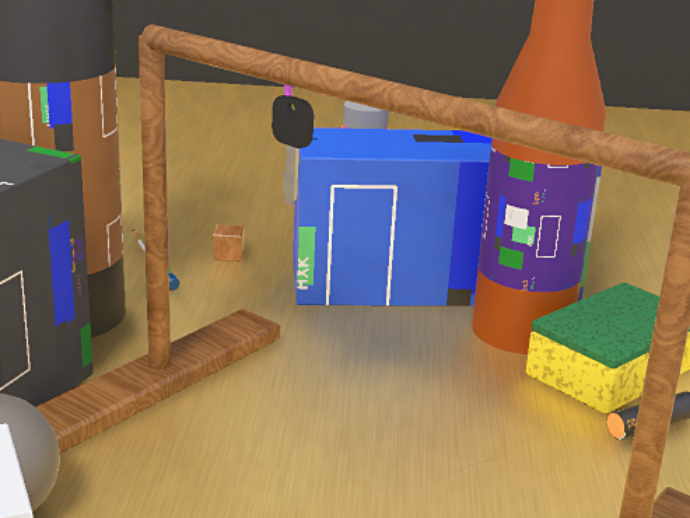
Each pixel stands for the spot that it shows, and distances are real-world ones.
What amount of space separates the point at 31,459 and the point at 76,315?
12.8cm

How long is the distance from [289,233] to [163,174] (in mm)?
256

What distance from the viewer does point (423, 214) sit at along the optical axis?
66.3 cm

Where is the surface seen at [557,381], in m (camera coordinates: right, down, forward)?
(0.115, 0.066, 0.597)

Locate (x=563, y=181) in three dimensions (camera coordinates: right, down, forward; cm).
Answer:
(11.7, -4.2, 59.5)

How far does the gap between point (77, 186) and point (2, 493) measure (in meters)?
0.221

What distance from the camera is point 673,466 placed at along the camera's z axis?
539mm

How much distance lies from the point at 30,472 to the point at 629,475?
238 mm

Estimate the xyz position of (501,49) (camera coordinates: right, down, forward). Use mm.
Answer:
(158, -210, 1116)

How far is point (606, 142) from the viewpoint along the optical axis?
1.251 feet

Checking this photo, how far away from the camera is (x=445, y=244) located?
0.672 metres

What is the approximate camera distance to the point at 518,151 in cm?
59.5

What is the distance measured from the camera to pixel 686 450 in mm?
553

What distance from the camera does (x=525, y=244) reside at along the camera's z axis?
0.611 metres

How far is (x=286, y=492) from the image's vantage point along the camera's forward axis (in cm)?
50.4

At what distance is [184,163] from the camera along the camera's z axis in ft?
2.998

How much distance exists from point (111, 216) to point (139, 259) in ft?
0.390

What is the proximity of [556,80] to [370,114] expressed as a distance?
0.549 ft
